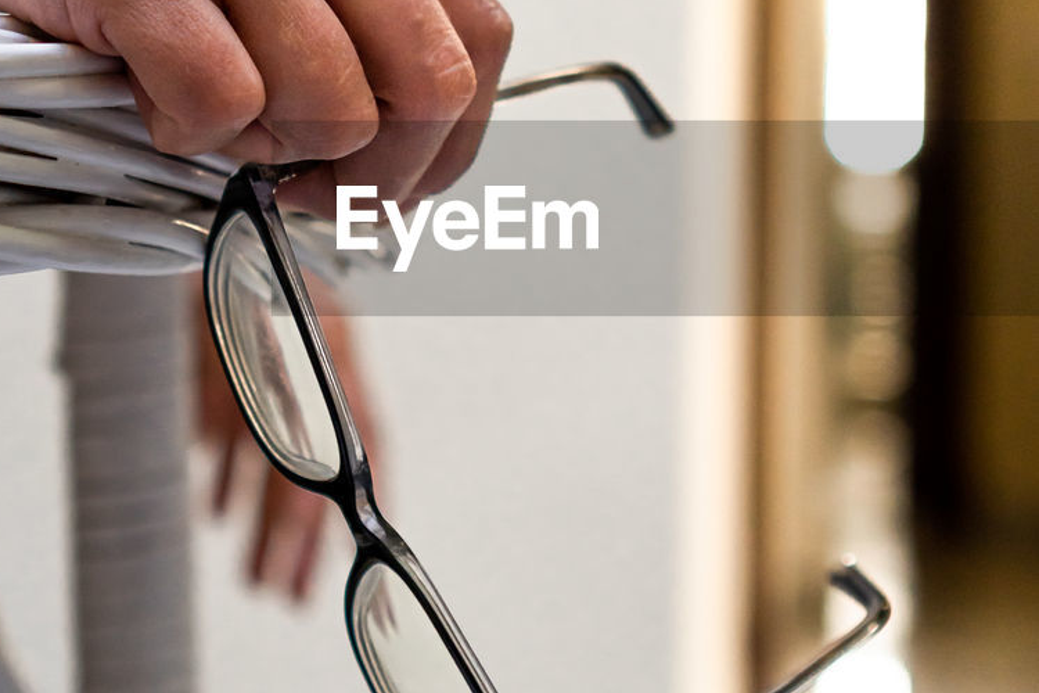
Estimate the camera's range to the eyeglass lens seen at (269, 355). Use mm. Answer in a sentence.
I'd say 479 millimetres.
